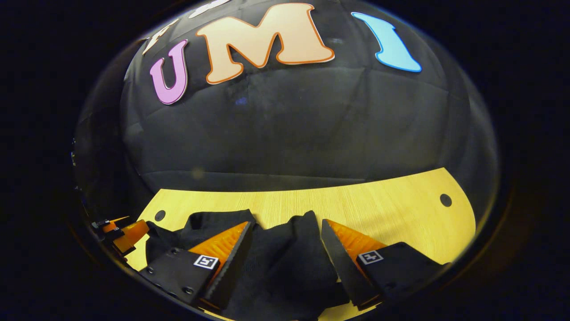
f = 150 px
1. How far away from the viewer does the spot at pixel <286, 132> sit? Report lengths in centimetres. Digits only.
38.5
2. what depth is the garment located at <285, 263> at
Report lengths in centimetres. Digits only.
18.3
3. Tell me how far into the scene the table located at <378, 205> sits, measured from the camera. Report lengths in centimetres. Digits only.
25.7
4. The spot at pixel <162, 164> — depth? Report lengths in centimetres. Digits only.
56.7
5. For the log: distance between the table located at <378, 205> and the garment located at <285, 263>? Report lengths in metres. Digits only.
0.228
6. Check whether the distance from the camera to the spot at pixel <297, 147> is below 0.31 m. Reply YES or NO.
NO.
